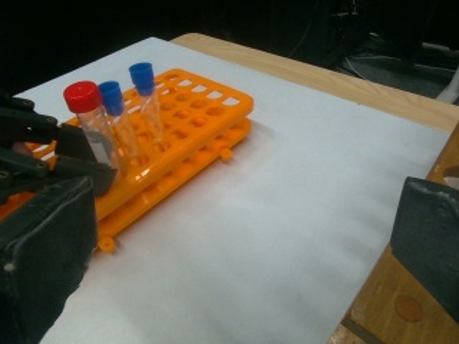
Query: Do you know how wide the red cap at pixel column 82, row 93 is?
Result: 0.020 meters.
Query: How distant is the red cap at pixel column 82, row 93 from the orange rack at pixel column 204, row 109?
Result: 0.134 meters.
Query: depth of the red cap at pixel column 82, row 93
Result: 0.183 meters.
